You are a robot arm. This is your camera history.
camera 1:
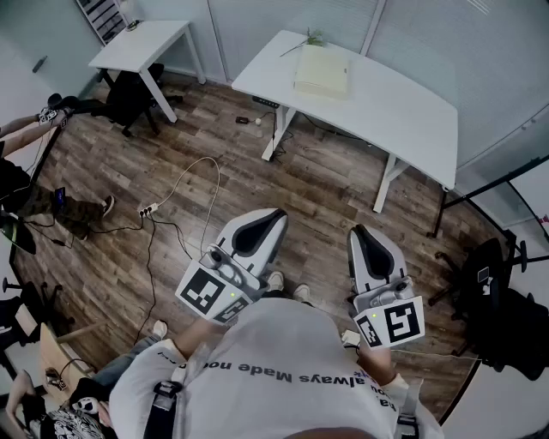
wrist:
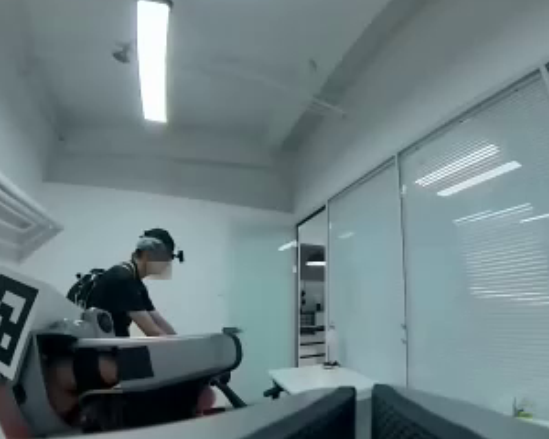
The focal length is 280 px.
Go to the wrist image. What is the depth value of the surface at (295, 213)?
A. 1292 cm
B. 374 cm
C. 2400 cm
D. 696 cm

B

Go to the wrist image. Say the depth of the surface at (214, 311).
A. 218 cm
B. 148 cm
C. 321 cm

C

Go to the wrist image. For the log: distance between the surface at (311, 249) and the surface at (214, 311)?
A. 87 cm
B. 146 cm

B

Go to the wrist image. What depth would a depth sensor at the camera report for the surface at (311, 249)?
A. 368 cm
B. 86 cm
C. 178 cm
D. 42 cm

A

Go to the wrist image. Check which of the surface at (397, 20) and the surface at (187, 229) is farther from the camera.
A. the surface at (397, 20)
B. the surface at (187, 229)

B

